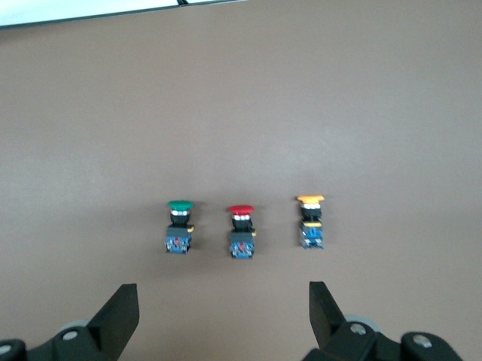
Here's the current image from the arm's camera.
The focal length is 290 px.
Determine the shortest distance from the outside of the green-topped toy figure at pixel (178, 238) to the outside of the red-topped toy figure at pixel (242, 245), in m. Around 0.056 m.
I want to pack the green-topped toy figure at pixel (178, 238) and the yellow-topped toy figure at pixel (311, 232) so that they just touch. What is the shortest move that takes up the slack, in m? Around 0.158 m.
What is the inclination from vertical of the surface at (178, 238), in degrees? Around 84 degrees.
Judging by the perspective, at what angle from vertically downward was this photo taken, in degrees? Around 3 degrees.
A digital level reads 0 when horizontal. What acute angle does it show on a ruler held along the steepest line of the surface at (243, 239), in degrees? Around 6 degrees.
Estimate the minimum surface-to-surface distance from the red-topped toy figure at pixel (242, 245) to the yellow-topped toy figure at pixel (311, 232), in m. Around 0.066 m.
